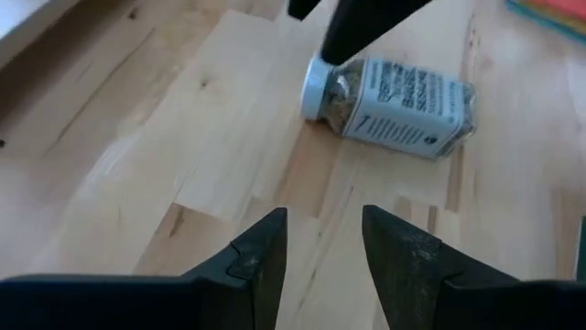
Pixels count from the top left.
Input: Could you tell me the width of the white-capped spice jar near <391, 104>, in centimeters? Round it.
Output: The real-world width of the white-capped spice jar near <391, 104> is close to 5 centimeters.
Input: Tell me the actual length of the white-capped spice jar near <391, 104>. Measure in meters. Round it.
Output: Based on the photo, the length of the white-capped spice jar near <391, 104> is estimated at 0.11 meters.
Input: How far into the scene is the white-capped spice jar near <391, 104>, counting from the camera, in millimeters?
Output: The distance from the camera to the white-capped spice jar near <391, 104> is 179 millimeters.
